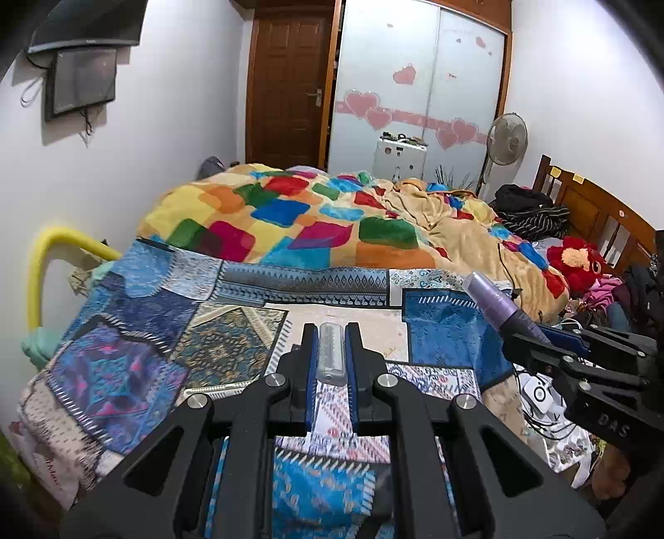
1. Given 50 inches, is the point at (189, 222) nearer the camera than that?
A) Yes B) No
A
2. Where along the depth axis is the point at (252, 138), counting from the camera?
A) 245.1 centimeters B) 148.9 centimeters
A
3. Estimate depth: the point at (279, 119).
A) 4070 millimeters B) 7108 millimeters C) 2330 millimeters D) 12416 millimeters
C
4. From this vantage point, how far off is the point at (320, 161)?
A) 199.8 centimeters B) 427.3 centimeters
A
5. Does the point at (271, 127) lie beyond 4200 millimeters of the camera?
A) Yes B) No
B
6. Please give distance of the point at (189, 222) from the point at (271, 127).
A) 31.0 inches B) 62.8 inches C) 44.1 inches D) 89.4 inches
D
